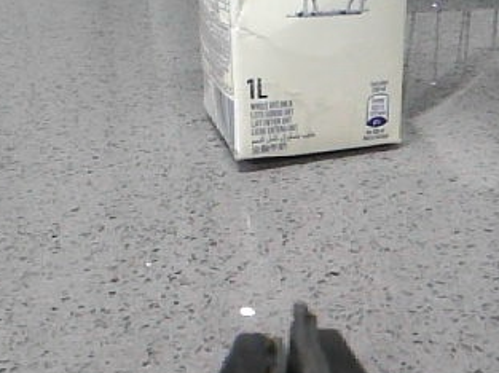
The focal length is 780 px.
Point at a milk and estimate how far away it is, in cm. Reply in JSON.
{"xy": [302, 10], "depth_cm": 29.9}
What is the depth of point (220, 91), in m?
0.330
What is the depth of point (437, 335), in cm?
22.8
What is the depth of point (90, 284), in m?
0.257
